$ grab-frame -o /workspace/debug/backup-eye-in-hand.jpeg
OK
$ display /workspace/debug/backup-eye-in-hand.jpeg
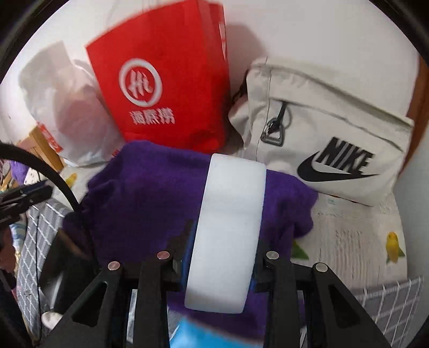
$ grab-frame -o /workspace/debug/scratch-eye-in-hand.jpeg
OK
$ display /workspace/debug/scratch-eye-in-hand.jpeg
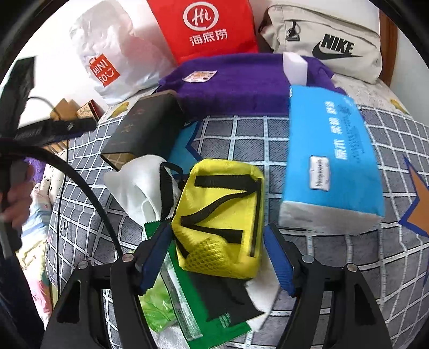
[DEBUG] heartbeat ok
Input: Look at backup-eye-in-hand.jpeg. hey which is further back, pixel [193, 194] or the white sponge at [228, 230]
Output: Pixel [193, 194]
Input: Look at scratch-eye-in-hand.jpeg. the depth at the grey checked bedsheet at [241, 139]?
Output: 20.5 centimetres
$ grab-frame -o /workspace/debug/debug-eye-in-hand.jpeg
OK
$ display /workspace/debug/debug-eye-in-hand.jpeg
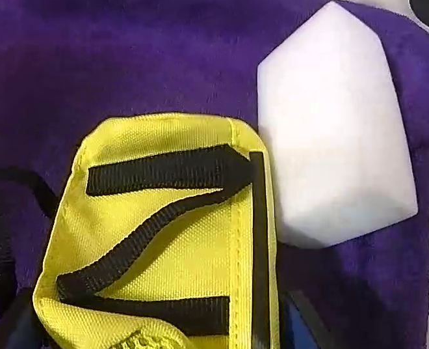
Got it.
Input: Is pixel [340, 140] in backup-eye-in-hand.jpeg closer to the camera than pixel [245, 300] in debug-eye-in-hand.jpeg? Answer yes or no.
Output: No
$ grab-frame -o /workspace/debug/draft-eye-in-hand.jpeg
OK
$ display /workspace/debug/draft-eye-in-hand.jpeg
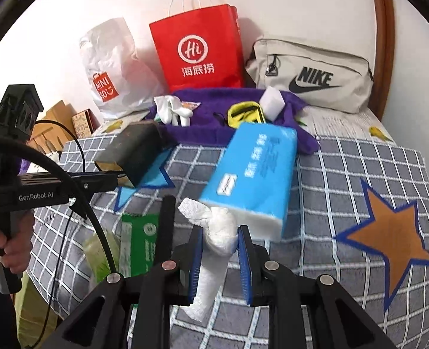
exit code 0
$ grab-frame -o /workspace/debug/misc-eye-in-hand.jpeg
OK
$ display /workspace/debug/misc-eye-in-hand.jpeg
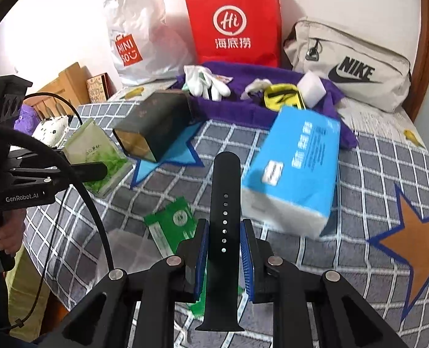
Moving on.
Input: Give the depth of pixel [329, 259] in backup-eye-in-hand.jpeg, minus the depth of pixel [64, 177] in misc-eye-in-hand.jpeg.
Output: 3.9 centimetres
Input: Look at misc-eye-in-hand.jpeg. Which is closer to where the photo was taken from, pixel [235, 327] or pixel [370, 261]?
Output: Pixel [235, 327]
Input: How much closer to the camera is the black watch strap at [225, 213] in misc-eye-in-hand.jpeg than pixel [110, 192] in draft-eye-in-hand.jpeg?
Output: 17.2 centimetres
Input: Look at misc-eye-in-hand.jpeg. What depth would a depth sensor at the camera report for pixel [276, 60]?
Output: 40.2 centimetres
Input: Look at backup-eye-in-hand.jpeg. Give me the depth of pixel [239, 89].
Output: 28.2 centimetres
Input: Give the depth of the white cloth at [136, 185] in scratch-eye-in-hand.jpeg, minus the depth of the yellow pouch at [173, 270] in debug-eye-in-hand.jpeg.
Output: 2.8 centimetres
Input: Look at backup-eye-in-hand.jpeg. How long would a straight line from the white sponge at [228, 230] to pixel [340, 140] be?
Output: 19.3 centimetres
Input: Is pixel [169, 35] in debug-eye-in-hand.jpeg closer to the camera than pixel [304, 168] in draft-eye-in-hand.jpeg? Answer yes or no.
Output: Yes
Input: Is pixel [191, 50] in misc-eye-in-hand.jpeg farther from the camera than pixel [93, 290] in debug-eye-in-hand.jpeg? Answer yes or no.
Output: Yes
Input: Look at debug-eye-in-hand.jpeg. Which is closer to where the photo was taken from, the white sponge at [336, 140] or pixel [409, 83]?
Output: The white sponge at [336, 140]
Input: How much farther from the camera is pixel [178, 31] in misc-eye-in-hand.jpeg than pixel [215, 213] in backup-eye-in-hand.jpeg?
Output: 37.9 centimetres
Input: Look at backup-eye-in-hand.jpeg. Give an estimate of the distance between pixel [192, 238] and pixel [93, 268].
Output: 20.9 centimetres
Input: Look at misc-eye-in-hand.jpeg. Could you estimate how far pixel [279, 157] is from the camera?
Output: 17.8 centimetres
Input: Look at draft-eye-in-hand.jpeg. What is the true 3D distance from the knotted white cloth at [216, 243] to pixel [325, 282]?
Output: 6.6 centimetres
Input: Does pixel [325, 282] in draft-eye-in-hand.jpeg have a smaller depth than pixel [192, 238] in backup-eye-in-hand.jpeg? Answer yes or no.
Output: Yes
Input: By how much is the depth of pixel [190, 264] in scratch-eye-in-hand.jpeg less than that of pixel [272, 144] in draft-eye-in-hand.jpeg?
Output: 11.5 centimetres
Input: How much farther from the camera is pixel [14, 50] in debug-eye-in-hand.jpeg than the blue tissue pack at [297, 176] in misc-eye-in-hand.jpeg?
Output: 4.9 centimetres
